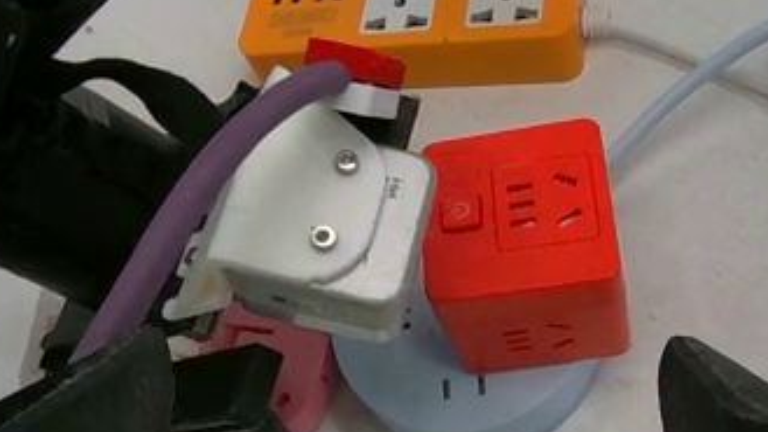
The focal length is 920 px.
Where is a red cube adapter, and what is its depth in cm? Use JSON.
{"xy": [526, 288], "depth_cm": 26.9}
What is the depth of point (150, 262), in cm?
17.1
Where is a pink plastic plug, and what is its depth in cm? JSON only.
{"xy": [306, 377], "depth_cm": 35.2}
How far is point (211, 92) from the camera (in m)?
0.462
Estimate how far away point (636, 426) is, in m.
0.330
